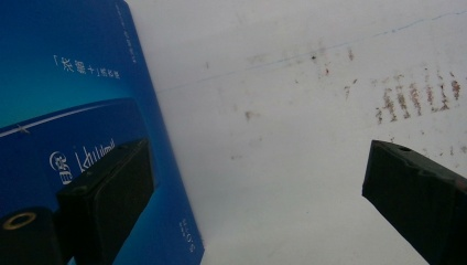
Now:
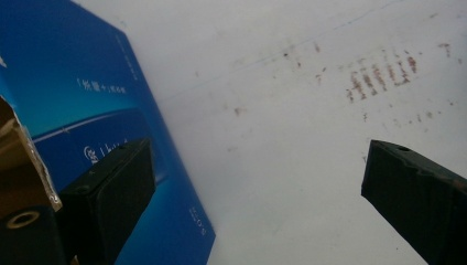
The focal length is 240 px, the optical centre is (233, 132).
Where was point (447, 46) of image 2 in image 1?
out of view
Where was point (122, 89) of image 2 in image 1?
[116, 74]
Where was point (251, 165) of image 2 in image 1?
[255, 177]
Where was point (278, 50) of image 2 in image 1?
[305, 51]
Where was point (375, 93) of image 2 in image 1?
[407, 116]
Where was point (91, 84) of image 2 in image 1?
[74, 64]
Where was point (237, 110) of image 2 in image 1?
[248, 114]
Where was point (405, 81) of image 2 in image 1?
[444, 107]
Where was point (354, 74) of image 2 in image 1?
[387, 91]
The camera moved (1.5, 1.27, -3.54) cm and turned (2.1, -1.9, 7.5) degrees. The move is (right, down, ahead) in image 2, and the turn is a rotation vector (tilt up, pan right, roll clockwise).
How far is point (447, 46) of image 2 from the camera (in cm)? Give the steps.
In image 1: out of view, so can't triangulate
Depth: about 23.3 cm
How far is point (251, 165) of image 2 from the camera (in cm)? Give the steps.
In image 1: (255, 177)
Lens distortion: small
Without the rotation = (255, 177) rotated by (-2.1, 1.9, -7.5) degrees = (270, 183)
Disparity in x = 270 - 251 = 19 px
Pixels from centre = 270 - 233 = 37 px
Depth = (focal length * move right - pixels from centre * move ahead) / disparity = (240 * 1.5 - 37 * (-3.54)) / 19 = (360 - (-130.98)) / 19 = 490.98 / 19 = 25.8 cm
